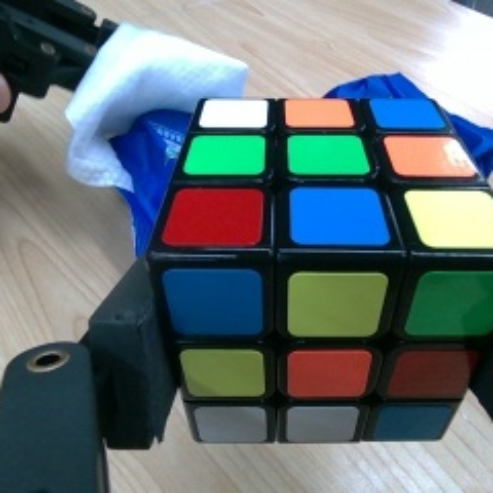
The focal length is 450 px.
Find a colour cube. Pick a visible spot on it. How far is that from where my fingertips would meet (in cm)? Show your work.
Where the fingertips would meet: pixel (315, 280), depth ≈ 11.2 cm
Colour cube: pixel (339, 257), depth ≈ 6.8 cm
Ahead = object depth − fingertip depth = 6.8 − 11.2 = -4.4 cm
Right of the fingertips ≈ 0.0 cm
Down from the fingertips ≈ -0.7 cm
Total distance = √(ahead² + right² + down²) = √((-4.4)² + 0.0² + (-0.7)²) = 4.5 cm
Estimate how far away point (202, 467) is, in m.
0.161
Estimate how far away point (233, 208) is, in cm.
7.4
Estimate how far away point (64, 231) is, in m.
0.229
